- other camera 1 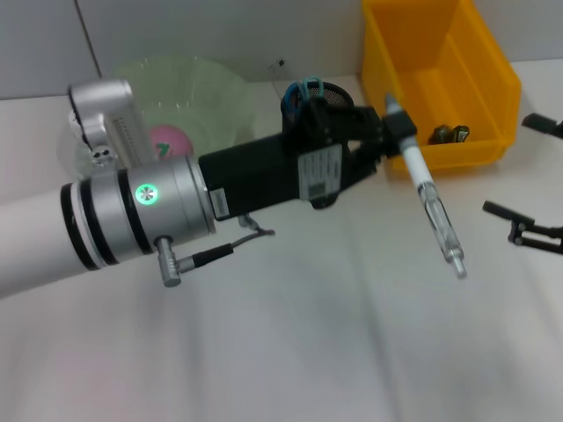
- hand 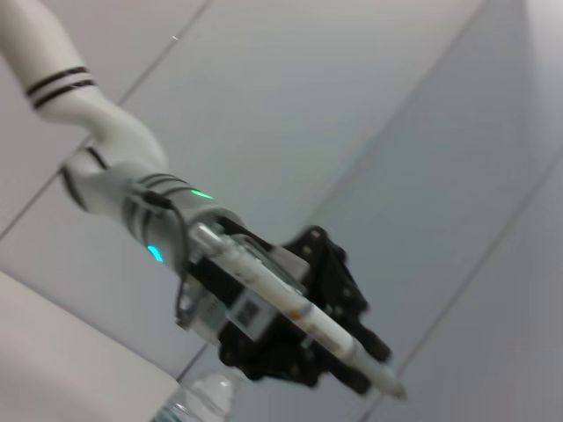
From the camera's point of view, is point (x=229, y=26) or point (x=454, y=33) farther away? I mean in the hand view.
point (x=454, y=33)

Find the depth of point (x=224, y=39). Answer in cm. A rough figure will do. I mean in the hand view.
roughly 89 cm

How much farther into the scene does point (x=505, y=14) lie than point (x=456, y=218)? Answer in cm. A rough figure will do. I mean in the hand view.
roughly 22 cm

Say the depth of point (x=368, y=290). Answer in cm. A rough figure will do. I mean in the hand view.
roughly 82 cm

